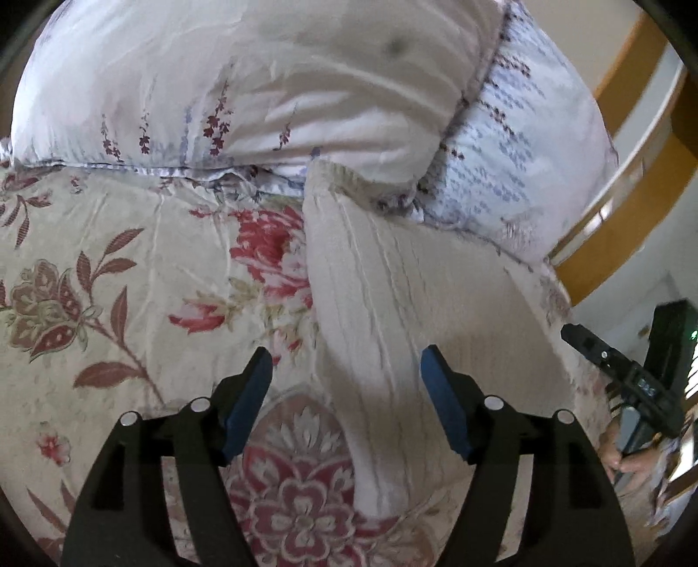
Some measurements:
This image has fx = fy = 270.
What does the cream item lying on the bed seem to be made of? It seems to be made of a soft knitted fabric.
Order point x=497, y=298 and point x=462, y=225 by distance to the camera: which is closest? point x=497, y=298
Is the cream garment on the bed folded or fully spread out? Folded
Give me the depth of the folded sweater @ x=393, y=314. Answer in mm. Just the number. 139
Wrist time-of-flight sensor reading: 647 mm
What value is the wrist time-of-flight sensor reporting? 647 mm
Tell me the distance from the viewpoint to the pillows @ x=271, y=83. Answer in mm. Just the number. 150
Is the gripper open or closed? Open
